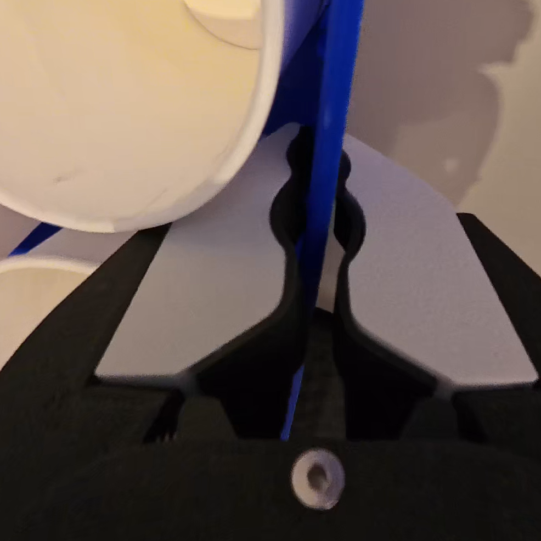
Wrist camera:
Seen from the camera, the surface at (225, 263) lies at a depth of 8 cm.
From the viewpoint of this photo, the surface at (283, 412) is 14 cm away.
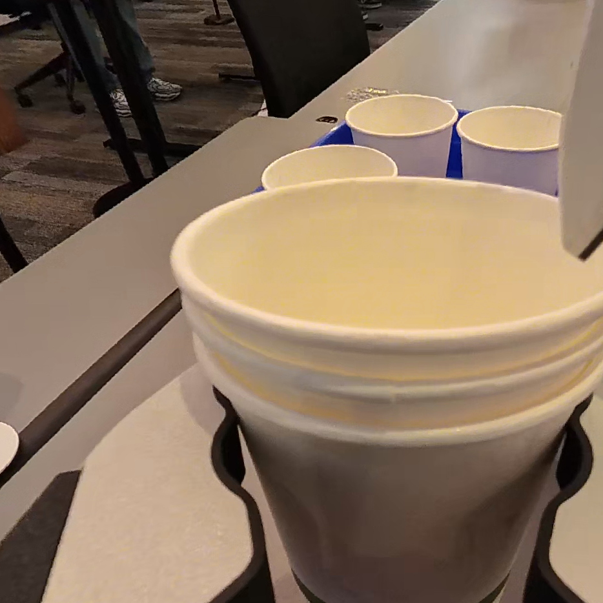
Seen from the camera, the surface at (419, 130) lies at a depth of 45 cm.
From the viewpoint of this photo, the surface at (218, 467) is 9 cm away.
